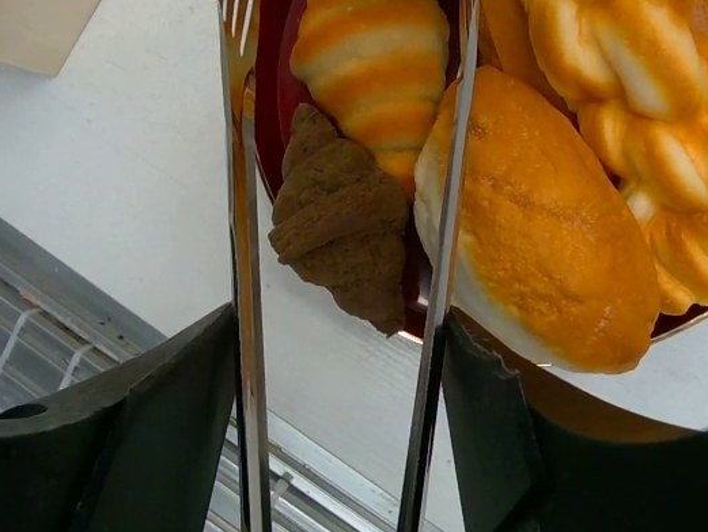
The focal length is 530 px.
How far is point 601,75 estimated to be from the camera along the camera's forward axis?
0.205m

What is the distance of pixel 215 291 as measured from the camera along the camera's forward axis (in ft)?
1.130

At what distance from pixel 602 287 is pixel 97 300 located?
32.3cm

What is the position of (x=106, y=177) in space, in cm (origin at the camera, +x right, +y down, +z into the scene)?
(-16.3, -5.8, 35.1)

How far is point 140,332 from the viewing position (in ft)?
1.206

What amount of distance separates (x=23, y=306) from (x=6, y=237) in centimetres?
5.1

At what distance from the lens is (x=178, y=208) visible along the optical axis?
1.125ft

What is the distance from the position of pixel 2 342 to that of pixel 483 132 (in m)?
0.372

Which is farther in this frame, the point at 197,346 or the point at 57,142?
the point at 57,142

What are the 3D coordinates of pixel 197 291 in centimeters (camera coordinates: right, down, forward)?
(-10.1, 1.7, 34.7)

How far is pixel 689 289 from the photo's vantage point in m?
0.229

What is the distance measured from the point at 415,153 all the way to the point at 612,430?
0.731ft

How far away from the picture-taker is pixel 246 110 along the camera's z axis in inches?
5.92

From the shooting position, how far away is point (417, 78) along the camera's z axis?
260mm

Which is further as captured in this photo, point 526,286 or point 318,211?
point 318,211

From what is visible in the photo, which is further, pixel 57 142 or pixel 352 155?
pixel 57 142

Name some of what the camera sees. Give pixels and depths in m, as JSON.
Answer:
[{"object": "striped roll", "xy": [370, 53], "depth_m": 0.255}, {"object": "brown croissant", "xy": [337, 215], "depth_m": 0.244}, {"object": "braided loaf", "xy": [621, 46], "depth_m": 0.194}, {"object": "large golden bun", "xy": [546, 225], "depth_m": 0.205}]

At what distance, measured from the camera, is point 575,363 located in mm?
227
